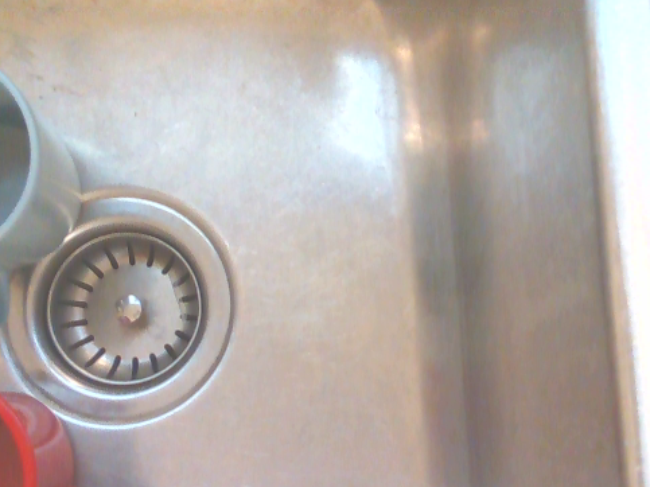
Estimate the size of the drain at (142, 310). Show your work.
True size ≈ 7.2 cm
Endpoints: (47, 310), (201, 310)
Size in the image = 201 − 47 = 154 px
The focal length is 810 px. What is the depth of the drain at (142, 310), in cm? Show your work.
Depth = focal length × true size ÷ size in the image = 810 × 7.2 ÷ 154 = 37.9 cm
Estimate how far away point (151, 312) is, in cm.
38.8
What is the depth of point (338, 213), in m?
0.396
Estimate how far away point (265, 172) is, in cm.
39.6
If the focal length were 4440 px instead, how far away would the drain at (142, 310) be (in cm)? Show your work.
Depth = focal length × true size ÷ size in the image = 4440 × 7.2 ÷ 154 = 207.6 cm
